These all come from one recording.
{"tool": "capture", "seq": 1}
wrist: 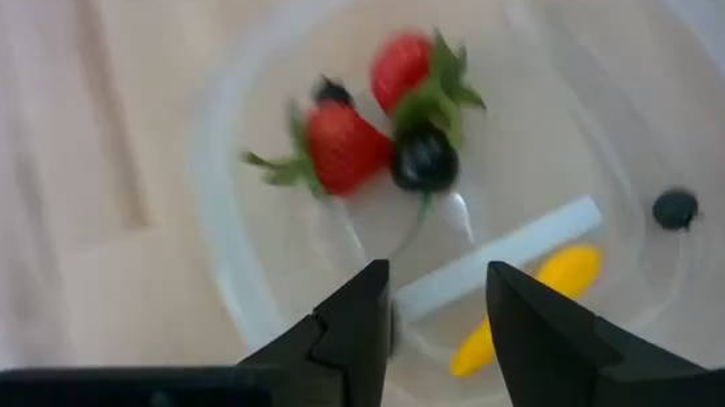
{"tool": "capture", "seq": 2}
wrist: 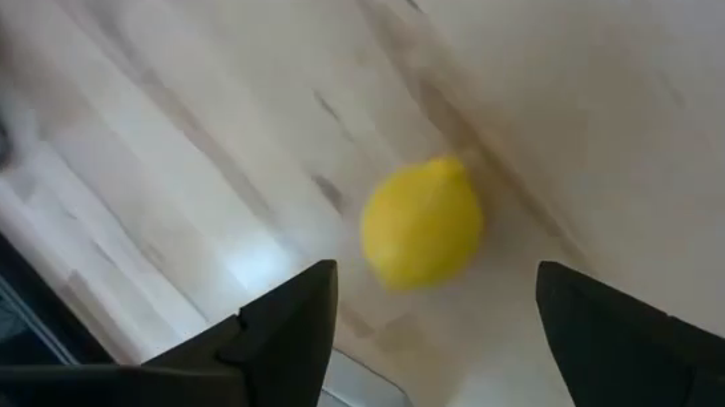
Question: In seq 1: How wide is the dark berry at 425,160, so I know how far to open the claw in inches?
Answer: 0.9 inches

